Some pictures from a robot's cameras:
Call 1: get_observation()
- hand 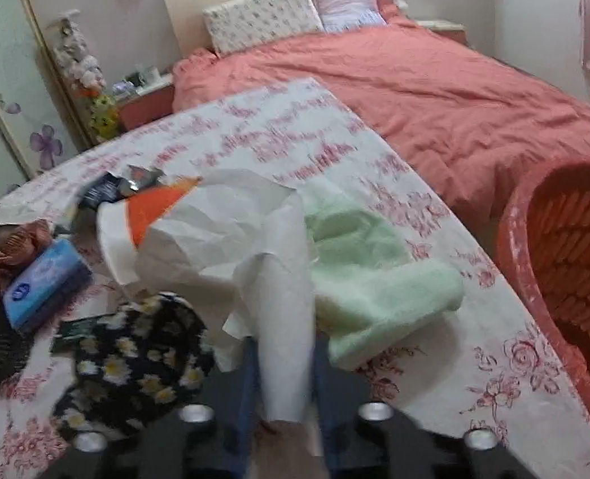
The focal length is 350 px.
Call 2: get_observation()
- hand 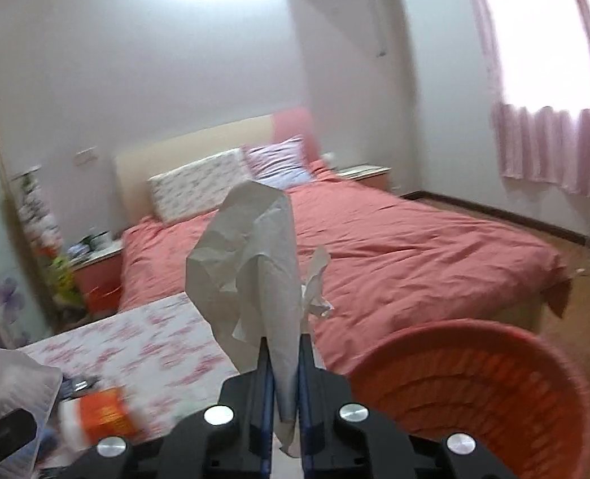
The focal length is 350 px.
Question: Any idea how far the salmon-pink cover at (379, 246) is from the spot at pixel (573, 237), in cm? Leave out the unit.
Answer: 175.0

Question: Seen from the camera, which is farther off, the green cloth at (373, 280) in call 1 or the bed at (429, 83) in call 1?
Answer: bed

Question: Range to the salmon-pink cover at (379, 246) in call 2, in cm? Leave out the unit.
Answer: 124.0

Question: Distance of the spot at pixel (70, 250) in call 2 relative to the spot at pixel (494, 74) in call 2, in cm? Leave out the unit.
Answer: 324.3

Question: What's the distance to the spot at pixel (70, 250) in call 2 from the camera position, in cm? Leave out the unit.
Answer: 203.7

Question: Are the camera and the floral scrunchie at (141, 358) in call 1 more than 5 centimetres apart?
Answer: Yep

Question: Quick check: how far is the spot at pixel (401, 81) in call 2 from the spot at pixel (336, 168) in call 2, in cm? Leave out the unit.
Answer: 110.8

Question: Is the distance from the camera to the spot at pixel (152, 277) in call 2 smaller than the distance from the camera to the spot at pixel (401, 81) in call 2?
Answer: Yep

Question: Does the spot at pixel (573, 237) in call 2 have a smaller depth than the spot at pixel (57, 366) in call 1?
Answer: Nope

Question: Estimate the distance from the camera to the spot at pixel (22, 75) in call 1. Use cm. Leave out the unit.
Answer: 139.2

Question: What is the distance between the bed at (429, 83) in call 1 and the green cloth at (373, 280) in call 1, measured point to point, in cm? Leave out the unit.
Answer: 114.6

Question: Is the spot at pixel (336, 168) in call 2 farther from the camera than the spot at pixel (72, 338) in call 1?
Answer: Yep

